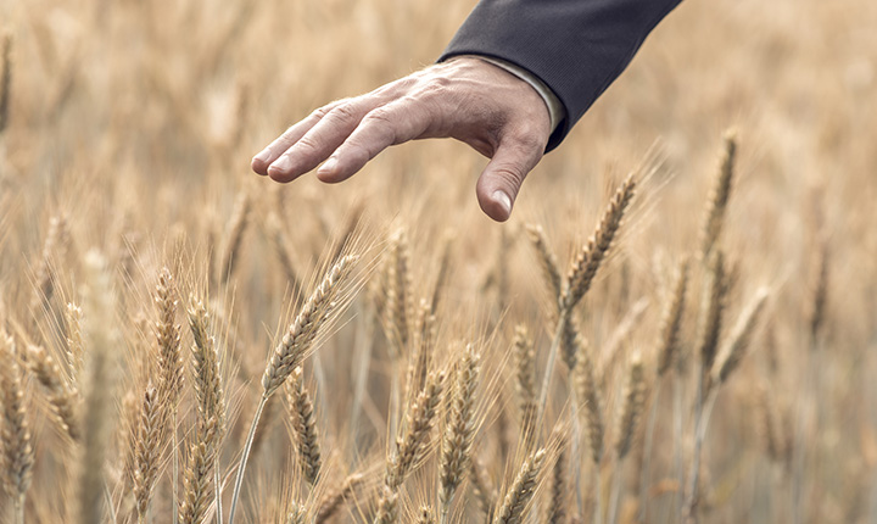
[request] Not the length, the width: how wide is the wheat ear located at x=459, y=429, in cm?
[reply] about 1.6 cm
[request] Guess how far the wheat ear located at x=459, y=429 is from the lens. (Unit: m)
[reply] about 0.580 m
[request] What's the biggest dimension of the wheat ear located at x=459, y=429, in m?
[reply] about 0.095 m
